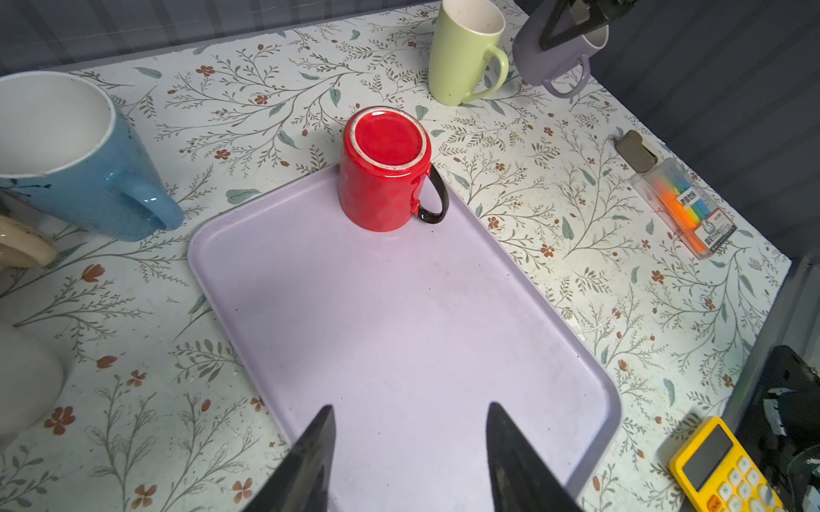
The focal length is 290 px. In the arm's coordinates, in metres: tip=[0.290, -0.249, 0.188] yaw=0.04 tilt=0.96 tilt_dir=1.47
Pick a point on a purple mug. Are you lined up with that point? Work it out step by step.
Purple mug: pixel (548, 60)
Spot straight below the gripper: (368, 419)
Gap right in the picture ~ 0.201 m
Gap up in the picture ~ 0.382 m
Picture right, in the arm's axes = (cos(yaw), sin(yaw)) = (cos(0.04), sin(0.04)) = (0.999, 0.040)
Picture up, in the arm's axes = (-sin(yaw), cos(yaw)) = (-0.040, 0.999)
Move = gap right * picture right + gap up * picture up = 0.201 * (0.999, 0.040) + 0.382 * (-0.040, 0.999) = (0.186, 0.390) m
New position = tip + move = (0.290, -0.249) + (0.186, 0.390) = (0.476, 0.141) m
Length of the move = sqrt(0.186**2 + 0.390**2) = 0.432 m
Lined up (within 0.02 m)? 0.432 >= 0.02, so no
